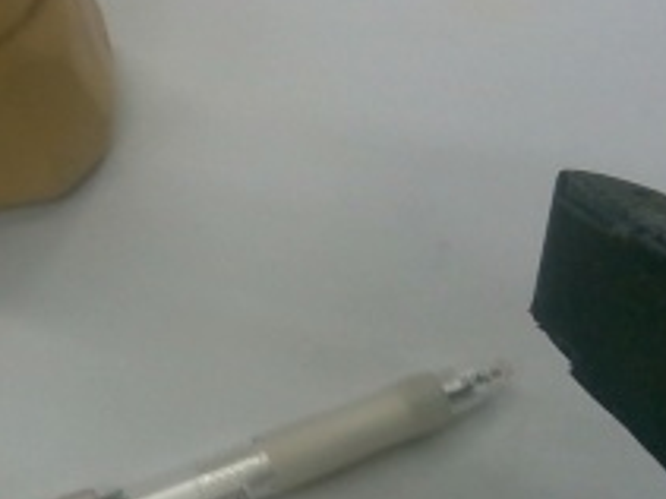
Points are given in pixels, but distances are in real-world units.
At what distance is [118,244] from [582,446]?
0.379 feet

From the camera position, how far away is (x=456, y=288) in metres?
0.17

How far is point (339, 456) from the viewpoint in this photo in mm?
142

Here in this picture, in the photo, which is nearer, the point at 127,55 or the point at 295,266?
the point at 295,266

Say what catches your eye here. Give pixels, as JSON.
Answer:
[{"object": "clear mechanical pencil", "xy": [203, 494]}]

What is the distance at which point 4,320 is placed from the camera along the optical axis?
0.533 ft

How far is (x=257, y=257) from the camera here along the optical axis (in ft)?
0.57

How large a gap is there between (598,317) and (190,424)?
0.09 meters

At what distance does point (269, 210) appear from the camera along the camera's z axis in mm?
182

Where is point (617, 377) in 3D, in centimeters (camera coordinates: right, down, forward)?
(3.2, 1.5, 8.7)

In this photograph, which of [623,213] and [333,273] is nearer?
[623,213]

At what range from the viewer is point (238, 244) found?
176 millimetres

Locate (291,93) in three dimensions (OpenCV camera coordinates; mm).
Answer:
(-13, -47, 205)

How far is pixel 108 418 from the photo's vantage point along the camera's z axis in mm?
150

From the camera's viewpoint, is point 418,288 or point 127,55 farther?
point 127,55

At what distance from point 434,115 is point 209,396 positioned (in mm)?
101

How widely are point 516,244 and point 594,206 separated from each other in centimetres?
9.0

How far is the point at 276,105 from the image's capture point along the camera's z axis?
0.20 metres
